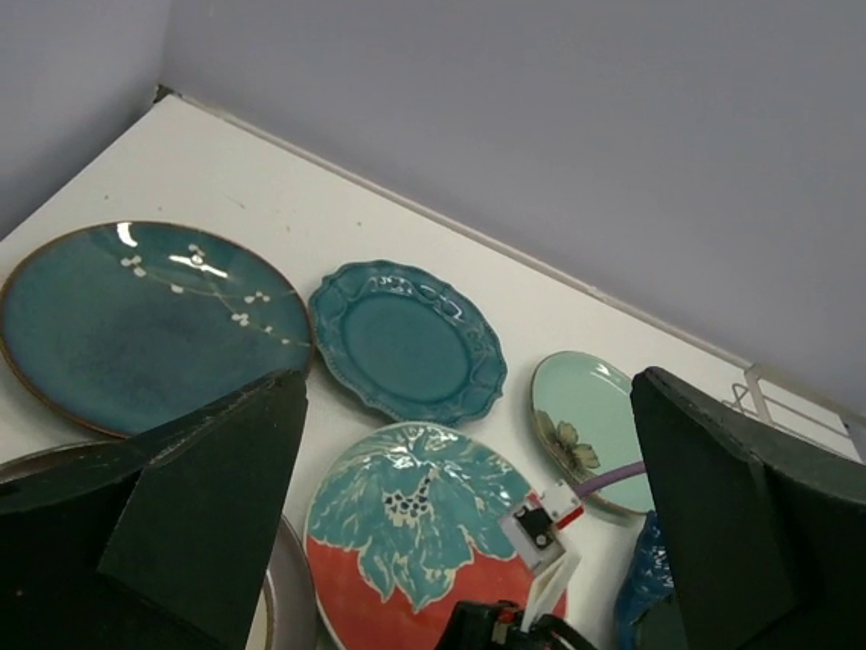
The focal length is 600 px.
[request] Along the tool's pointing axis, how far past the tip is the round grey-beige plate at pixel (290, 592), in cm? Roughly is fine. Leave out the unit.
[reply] 2
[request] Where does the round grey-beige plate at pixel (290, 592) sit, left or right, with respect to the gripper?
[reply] left
